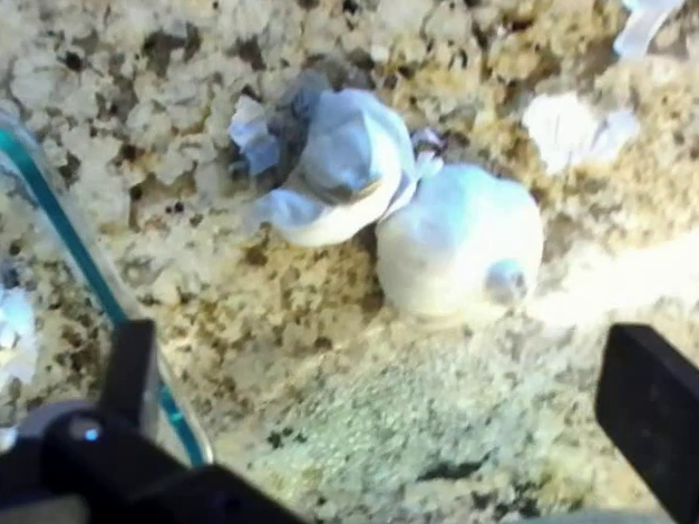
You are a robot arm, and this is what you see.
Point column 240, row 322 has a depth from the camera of 12.8 inches.
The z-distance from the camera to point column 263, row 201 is 11.4 inches.
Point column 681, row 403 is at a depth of 5.5 inches.
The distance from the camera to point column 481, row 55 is 12.3 inches.
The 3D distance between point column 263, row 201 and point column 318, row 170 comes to 0.9 inches.
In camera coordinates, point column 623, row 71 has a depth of 12.8 inches.
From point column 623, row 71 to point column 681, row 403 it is 8.4 inches.
